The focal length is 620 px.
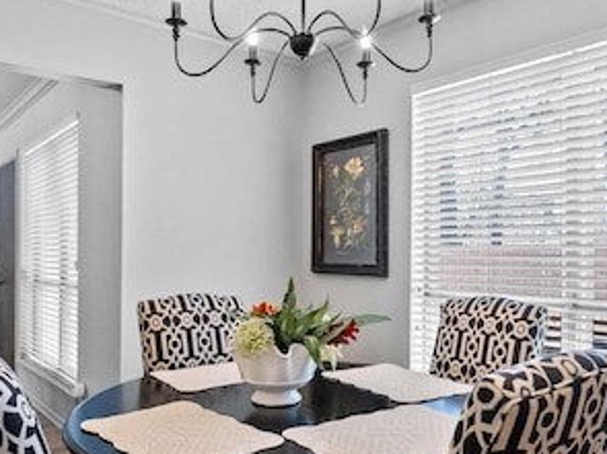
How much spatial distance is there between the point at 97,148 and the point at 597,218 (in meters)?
2.76

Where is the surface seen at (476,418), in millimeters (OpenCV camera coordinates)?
(265, 295, 928)

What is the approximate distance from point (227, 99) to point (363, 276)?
1.32 metres

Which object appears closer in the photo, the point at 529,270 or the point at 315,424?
the point at 315,424

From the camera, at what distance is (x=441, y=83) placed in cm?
314

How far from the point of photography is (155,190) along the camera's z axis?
3437 mm

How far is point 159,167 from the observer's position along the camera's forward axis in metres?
3.45

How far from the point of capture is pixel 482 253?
296cm

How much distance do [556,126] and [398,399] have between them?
1488mm

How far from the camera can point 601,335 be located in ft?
8.19

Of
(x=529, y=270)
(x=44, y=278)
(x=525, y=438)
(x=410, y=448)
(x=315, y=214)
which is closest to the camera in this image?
(x=525, y=438)

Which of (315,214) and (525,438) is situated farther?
(315,214)

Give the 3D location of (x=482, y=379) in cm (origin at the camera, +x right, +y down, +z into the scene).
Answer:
(28, 24, 94)

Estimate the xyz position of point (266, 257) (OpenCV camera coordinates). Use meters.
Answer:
(-0.23, 0.20, 3.86)

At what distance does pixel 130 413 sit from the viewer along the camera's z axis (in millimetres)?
1674

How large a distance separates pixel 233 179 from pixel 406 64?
1.19 metres

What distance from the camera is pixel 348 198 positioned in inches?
144

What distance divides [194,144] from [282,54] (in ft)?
2.75

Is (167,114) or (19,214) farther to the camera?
(19,214)

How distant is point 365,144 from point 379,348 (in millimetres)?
1167

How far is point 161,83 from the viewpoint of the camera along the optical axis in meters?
3.46

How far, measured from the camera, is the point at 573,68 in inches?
103

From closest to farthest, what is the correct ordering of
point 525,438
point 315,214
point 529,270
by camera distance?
point 525,438 → point 529,270 → point 315,214
